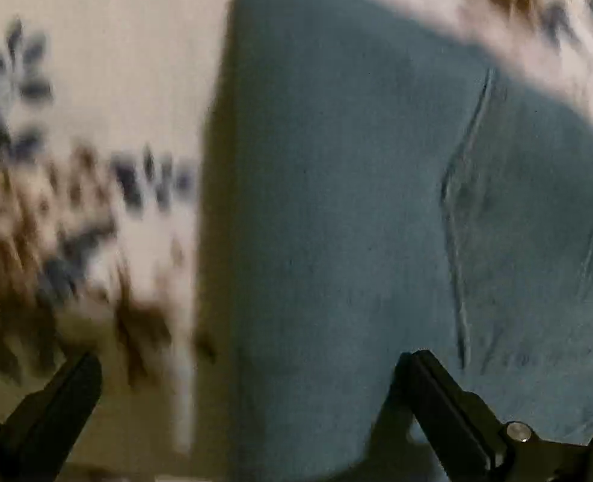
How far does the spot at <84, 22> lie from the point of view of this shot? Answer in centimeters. I'd say 13.4 cm.
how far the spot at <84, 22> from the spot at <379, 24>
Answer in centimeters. Close to 14.0 cm.
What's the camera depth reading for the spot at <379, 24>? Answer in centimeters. 14.7 cm, roughly.
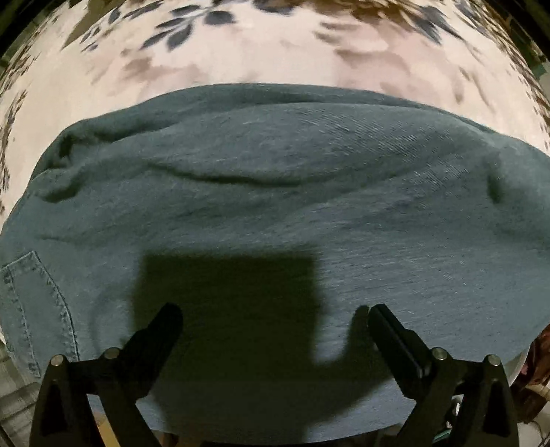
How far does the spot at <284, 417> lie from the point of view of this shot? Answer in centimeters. I'd say 9.2 cm.
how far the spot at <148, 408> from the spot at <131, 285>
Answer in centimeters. Close to 8.6 cm.
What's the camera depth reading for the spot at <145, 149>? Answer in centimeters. 9.9 cm, roughly.
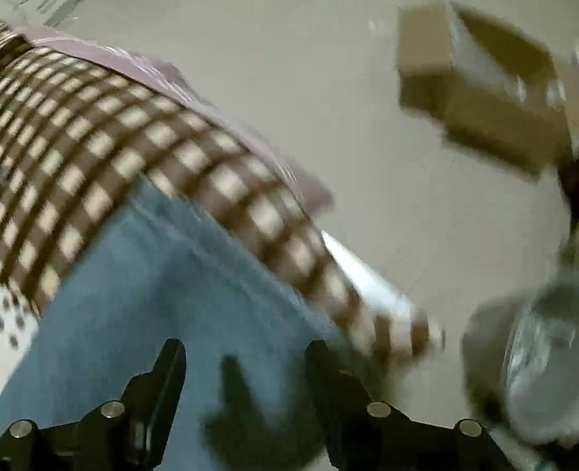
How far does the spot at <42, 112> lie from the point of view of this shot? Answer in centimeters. I'd say 23.2 cm.
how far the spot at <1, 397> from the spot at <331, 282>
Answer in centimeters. Close to 31.8 cm.
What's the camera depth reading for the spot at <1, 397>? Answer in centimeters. 17.6 cm, roughly.
